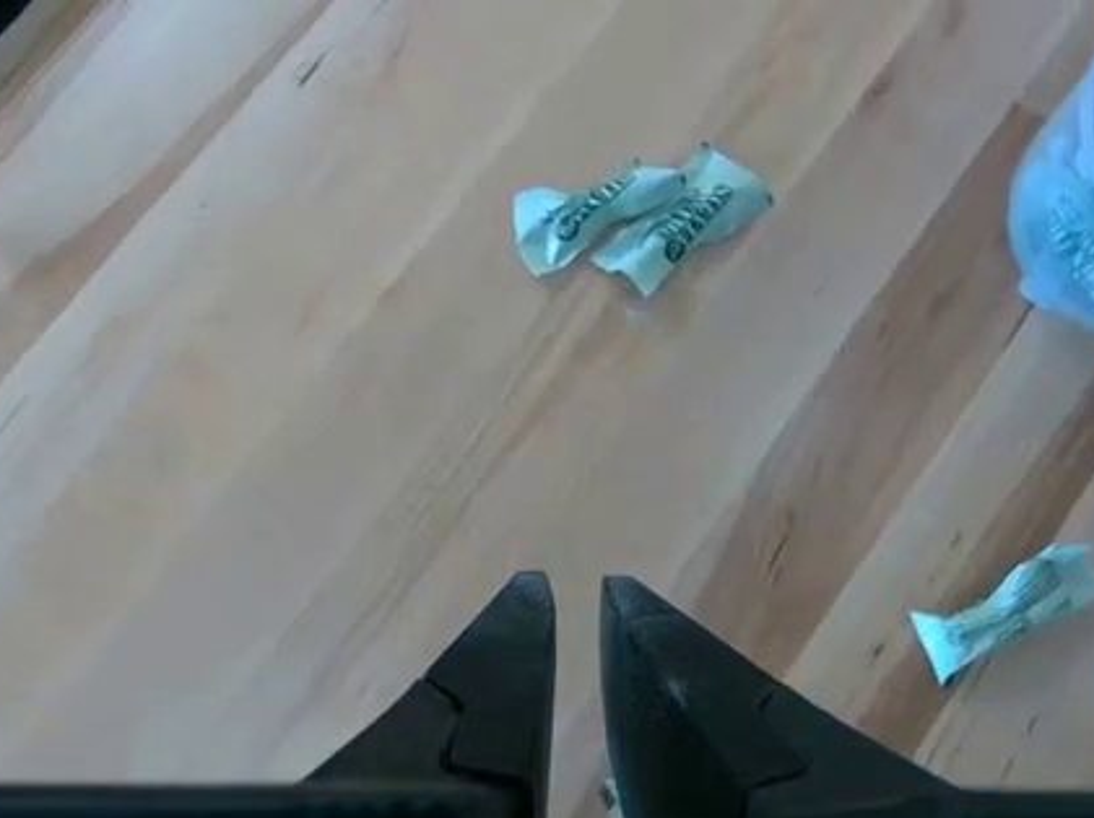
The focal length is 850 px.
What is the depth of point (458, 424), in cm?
27.9
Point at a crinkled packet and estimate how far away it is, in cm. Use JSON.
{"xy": [1053, 585], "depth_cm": 25.0}
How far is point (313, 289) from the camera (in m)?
0.291
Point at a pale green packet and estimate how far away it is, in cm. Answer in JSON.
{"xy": [723, 198], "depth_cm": 28.2}
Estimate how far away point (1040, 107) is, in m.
0.292
